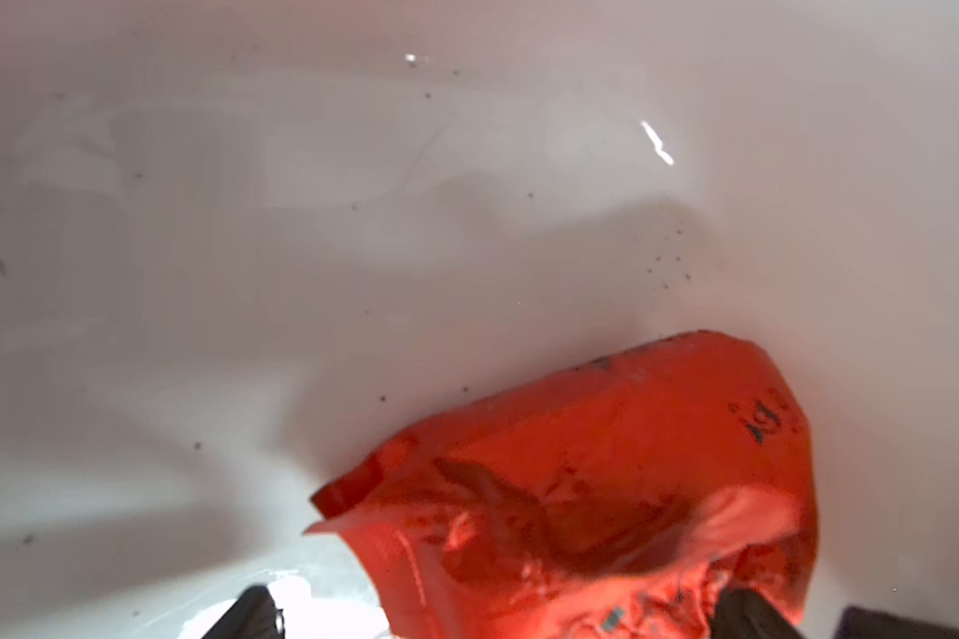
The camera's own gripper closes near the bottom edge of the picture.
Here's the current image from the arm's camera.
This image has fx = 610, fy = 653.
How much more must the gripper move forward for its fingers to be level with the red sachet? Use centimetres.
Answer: 0.6 centimetres
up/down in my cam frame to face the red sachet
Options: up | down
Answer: up
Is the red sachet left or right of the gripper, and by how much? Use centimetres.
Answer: right by 1.0 centimetres
